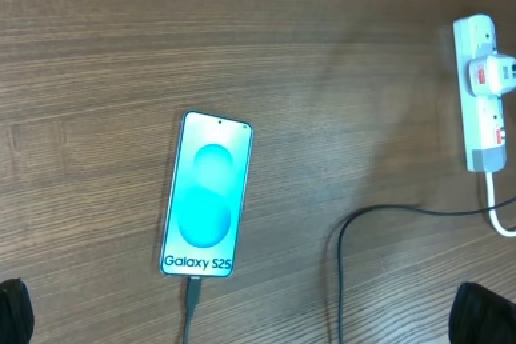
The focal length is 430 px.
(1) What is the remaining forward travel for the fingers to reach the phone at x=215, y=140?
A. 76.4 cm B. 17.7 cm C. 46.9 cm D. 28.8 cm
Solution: D
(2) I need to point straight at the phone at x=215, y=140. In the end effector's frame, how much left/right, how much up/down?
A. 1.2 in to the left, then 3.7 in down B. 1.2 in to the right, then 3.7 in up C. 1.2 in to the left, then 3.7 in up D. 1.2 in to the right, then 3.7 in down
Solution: A
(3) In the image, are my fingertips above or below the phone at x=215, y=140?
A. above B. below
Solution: B
